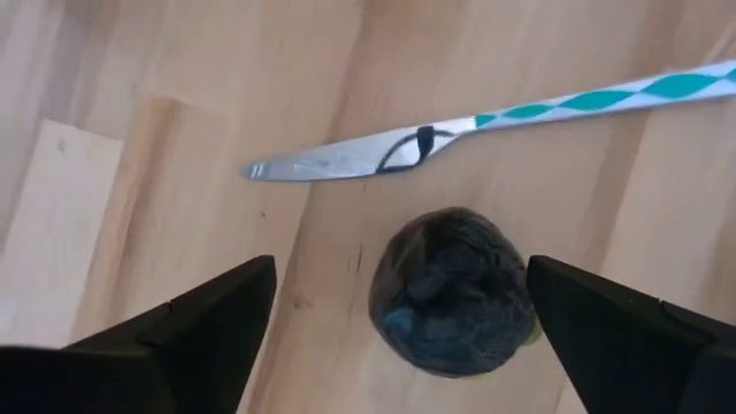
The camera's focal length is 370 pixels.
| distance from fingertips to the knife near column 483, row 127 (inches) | 3.5 |
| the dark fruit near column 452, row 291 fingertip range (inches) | 0.8 |
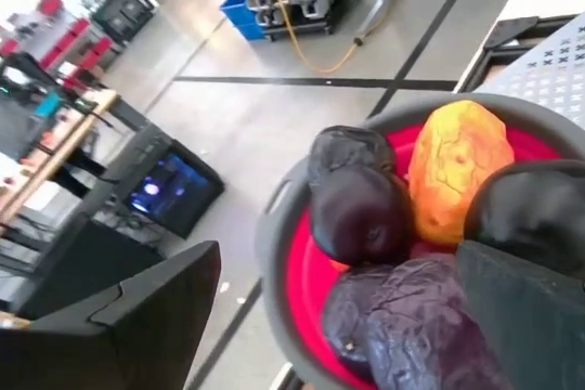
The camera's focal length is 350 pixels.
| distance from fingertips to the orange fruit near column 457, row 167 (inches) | 3.9 |
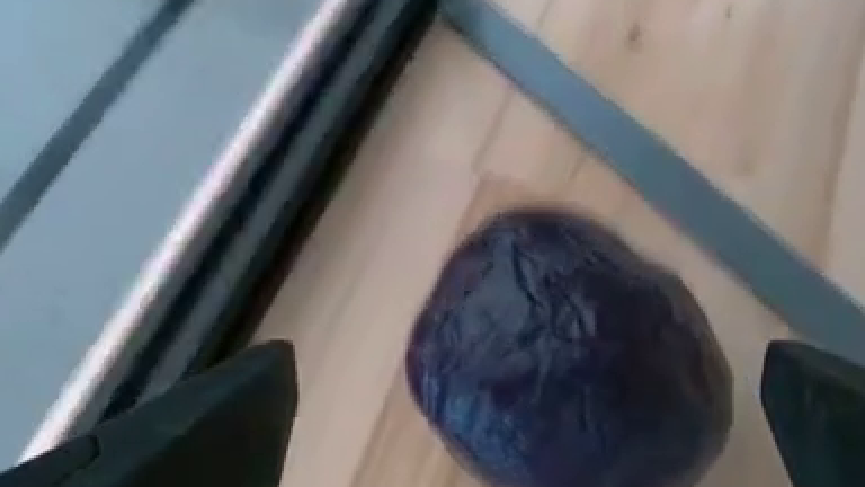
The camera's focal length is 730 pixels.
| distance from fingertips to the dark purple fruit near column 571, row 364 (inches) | 0.4 |
